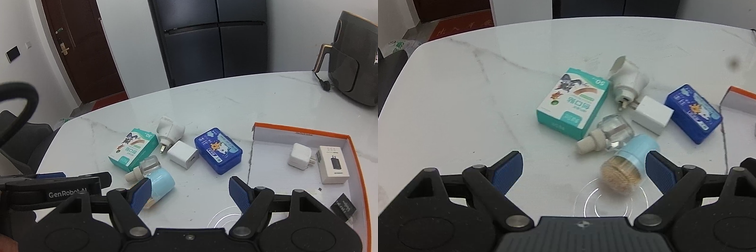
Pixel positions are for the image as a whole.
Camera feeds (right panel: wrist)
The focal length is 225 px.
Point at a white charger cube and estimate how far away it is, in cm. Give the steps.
Pixel: (651, 115)
Opposite edges: (636, 106), (667, 123)
Apparent size = √((667 - 636)² + (123 - 106)²) = 35 px
True size ≈ 5.1 cm
Depth = focal length · true size / apparent size = 225 · 5.1 / 35 = 32.8 cm
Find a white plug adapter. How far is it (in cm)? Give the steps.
Pixel: (626, 83)
Opposite edges: (613, 95), (638, 68)
Apparent size = √((638 - 613)² + (95 - 68)²) = 37 px
True size ≈ 5.7 cm
Depth = focal length · true size / apparent size = 225 · 5.7 / 37 = 34.7 cm
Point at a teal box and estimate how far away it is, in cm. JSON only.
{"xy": [574, 107], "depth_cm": 30.2}
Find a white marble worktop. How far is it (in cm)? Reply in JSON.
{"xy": [466, 90], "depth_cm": 35.3}
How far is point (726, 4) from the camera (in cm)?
97.9
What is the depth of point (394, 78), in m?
0.743
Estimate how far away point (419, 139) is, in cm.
28.2
